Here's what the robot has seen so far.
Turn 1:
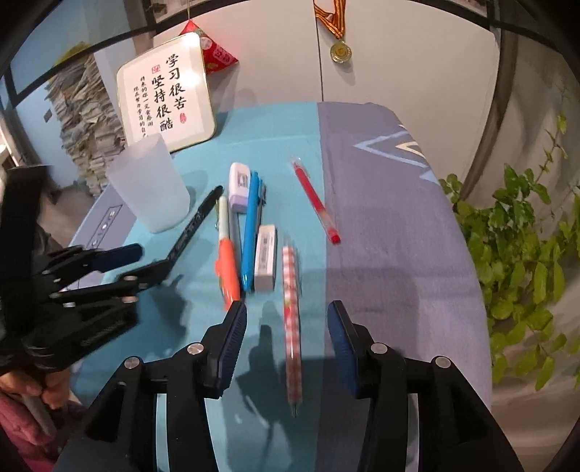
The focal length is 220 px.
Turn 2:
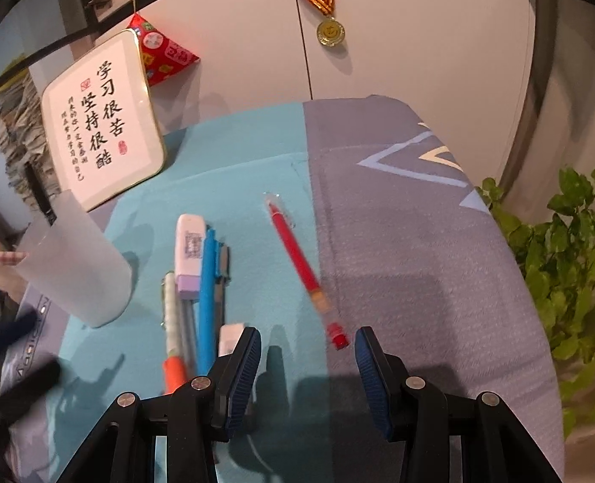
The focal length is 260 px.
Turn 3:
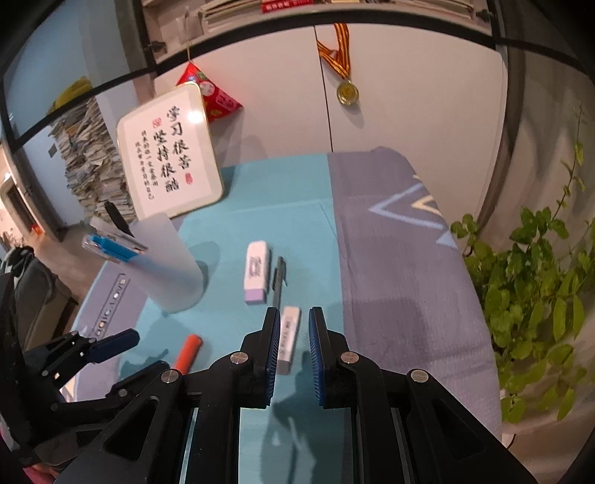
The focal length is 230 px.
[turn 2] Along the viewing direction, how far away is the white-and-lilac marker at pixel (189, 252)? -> Roughly 17.8 centimetres.
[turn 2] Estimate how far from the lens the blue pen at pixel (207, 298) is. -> Close to 15.2 centimetres.
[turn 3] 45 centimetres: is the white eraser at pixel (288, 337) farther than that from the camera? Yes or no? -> no
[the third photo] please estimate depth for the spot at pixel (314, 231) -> The depth is 29.0 centimetres.
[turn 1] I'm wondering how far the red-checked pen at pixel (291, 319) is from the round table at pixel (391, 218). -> I'd say 13.9 centimetres.
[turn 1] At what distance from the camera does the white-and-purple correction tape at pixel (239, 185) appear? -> 23.2 centimetres.
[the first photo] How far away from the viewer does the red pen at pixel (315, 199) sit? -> Depth: 22.5 centimetres.
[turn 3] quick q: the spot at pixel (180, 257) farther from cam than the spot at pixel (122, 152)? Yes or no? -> no
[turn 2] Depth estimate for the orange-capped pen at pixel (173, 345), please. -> Its depth is about 14.2 centimetres.
